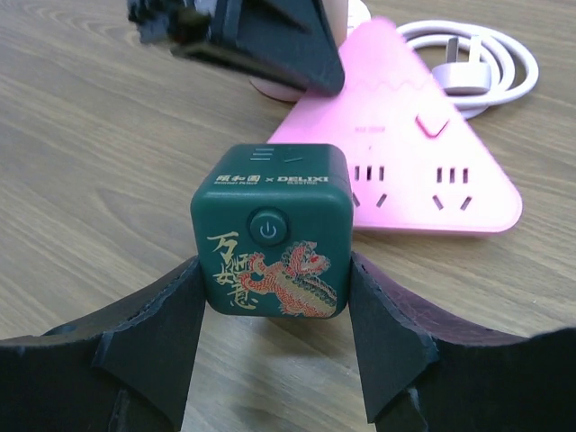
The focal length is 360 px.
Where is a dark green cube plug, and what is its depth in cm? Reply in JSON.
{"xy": [273, 207], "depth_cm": 11.3}
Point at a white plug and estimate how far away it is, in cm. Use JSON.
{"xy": [461, 78], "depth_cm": 21.6}
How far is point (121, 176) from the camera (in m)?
0.242
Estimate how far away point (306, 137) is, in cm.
19.2
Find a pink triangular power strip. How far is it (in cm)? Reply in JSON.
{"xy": [425, 175], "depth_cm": 17.5}
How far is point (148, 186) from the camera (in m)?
0.235
